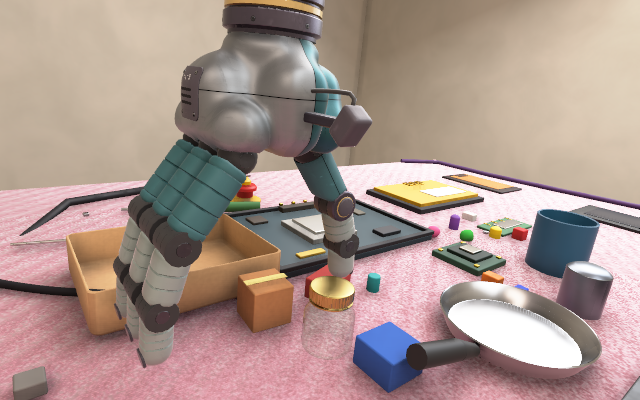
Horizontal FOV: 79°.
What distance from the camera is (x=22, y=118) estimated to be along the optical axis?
2072 mm

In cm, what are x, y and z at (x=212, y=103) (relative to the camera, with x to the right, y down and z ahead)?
(-8.0, -7.2, 29.0)

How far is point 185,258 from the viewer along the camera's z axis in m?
0.287

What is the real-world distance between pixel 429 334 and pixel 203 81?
36.1cm

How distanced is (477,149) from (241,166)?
2.580 m

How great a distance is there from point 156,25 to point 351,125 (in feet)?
8.239

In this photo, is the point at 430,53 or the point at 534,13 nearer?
the point at 534,13

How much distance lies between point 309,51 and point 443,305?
0.336 meters

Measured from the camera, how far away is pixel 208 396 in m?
0.335

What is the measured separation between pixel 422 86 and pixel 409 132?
1.156 ft

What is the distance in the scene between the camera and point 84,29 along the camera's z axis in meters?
2.128

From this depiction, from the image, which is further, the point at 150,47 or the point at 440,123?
the point at 440,123

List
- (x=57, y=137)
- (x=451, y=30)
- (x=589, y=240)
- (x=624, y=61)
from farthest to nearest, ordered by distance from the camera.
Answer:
(x=451, y=30), (x=57, y=137), (x=624, y=61), (x=589, y=240)

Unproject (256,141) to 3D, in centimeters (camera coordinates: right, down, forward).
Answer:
(-4.7, -4.3, 28.6)

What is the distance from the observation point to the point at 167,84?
97.06 inches

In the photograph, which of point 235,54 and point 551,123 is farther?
point 551,123

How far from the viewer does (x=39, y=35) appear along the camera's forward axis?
2020 mm

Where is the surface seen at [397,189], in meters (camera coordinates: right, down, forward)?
(0.201, -0.027, 1.011)

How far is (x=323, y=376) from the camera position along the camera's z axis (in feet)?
1.213

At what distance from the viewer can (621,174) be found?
1996 mm

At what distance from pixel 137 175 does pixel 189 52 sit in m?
0.856

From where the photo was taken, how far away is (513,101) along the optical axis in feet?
7.820

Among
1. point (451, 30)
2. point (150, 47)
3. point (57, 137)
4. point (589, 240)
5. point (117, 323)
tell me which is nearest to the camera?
point (117, 323)
